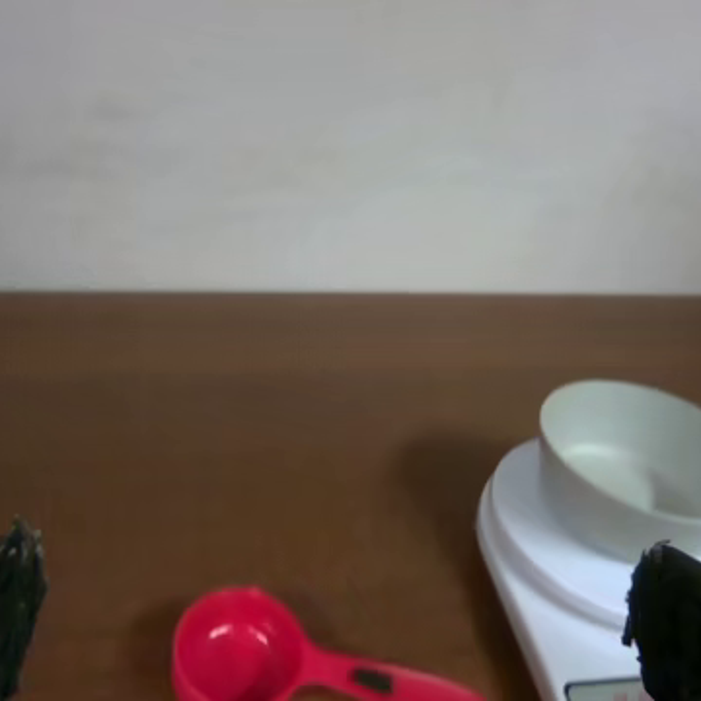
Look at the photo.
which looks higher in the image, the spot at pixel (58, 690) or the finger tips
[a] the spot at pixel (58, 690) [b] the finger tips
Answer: b
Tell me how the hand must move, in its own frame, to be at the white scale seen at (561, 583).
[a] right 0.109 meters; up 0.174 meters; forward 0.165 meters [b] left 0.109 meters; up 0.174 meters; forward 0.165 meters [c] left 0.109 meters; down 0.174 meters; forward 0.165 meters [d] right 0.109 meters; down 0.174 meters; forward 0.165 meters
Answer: d
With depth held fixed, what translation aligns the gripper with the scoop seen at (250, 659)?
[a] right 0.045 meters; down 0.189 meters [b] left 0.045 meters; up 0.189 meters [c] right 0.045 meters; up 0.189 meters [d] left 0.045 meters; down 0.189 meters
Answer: d
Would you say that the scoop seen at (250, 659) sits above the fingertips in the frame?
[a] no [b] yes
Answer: a
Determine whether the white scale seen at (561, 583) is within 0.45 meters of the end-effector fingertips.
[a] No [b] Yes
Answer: b
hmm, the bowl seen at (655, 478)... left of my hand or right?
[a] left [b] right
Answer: b
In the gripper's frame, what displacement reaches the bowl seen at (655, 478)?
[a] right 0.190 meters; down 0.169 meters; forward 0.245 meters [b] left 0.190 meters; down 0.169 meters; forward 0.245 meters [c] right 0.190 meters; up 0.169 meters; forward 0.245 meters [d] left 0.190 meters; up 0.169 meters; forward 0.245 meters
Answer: a
